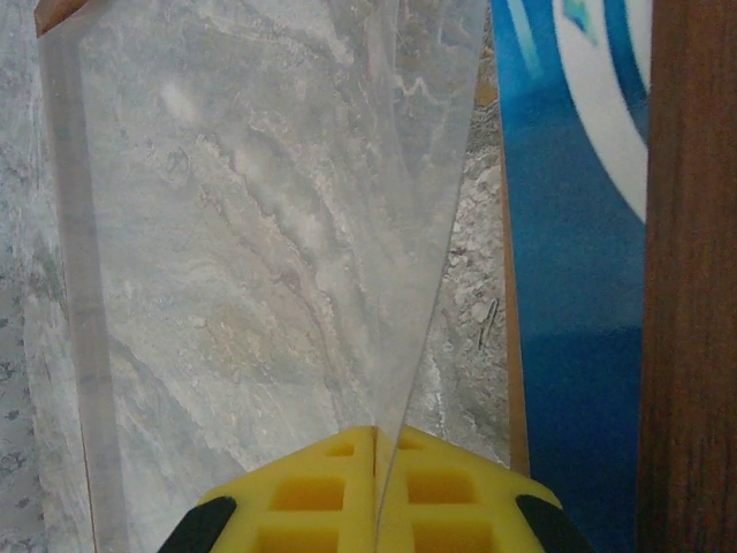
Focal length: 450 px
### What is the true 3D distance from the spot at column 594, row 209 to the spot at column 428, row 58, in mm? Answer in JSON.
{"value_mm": 49}

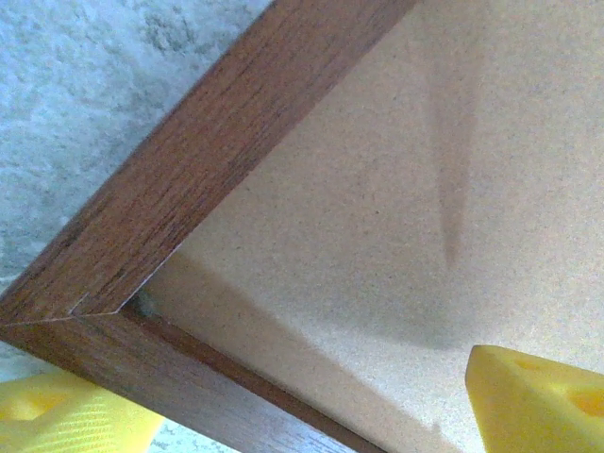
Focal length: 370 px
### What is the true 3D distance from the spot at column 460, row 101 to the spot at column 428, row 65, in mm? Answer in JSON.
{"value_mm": 11}

